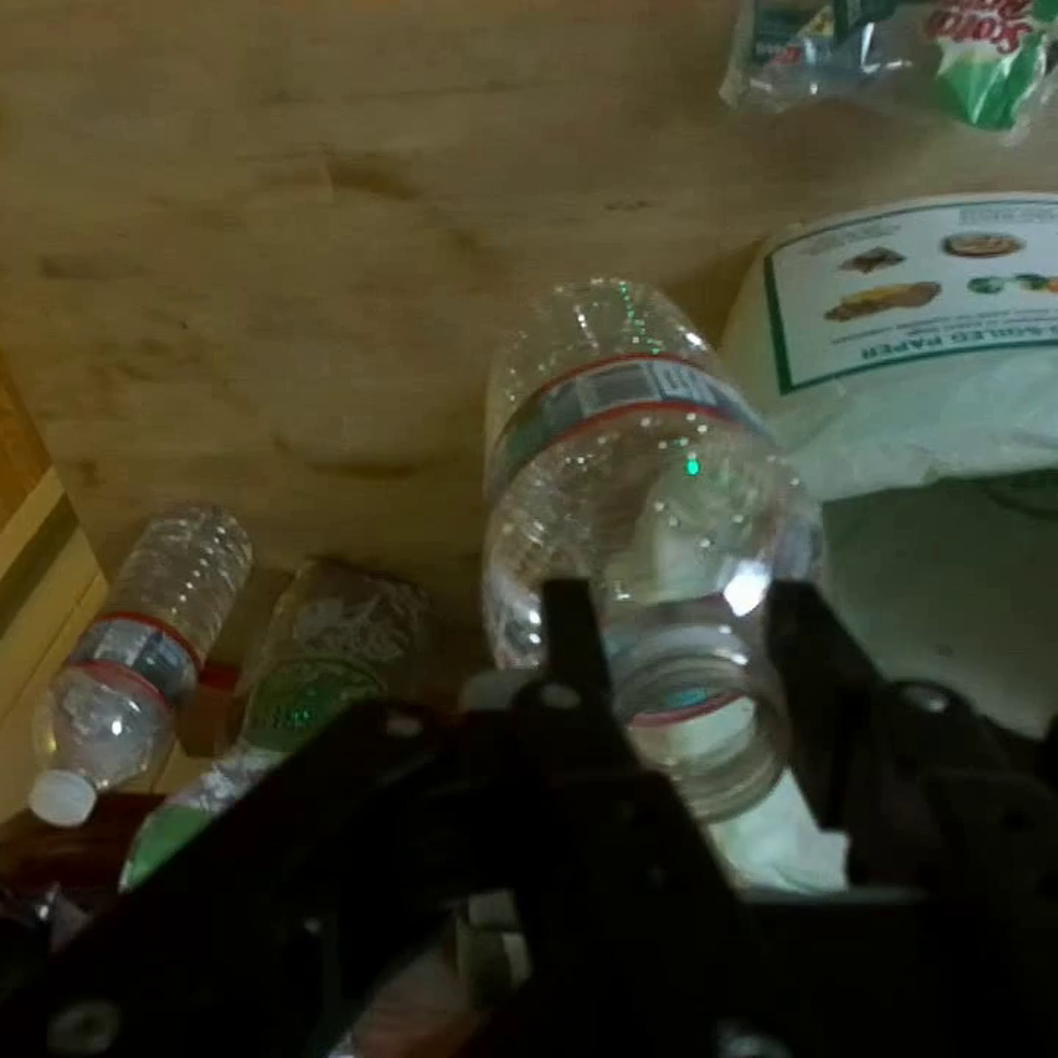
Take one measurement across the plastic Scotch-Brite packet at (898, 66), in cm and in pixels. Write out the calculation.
True size ≈ 12.1 cm
Endpoints: (728, 66), (1057, 66)
Apparent size = 1057 − 728 = 329 px
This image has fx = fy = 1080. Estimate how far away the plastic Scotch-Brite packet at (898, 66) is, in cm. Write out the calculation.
Distance from the camera = focal length × true size ÷ apparent size = 1080 × 12.1 ÷ 329 = 39.7 cm
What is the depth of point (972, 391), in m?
0.318
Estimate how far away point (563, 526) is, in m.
0.182
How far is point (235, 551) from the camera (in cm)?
62.6
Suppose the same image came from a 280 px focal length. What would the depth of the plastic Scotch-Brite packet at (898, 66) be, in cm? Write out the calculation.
Distance from the camera = focal length × true size ÷ apparent size = 280 × 12.1 ÷ 329 = 10.3 cm
